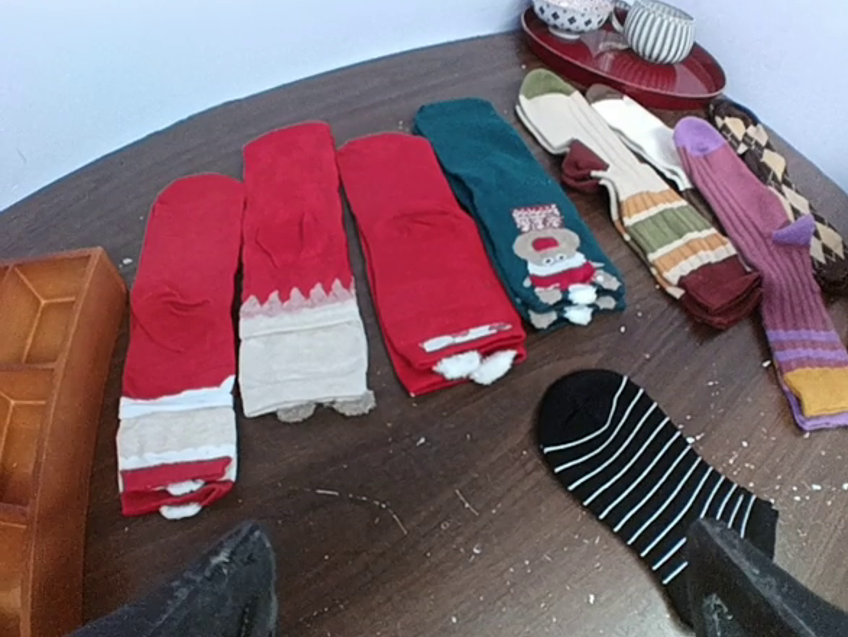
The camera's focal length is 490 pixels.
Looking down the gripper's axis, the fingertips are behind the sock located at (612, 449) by 0.152 meters.
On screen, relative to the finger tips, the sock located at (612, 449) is higher.
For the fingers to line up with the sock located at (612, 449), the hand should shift 0.079 meters right.
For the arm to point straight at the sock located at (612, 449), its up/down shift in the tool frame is 0.108 meters down.
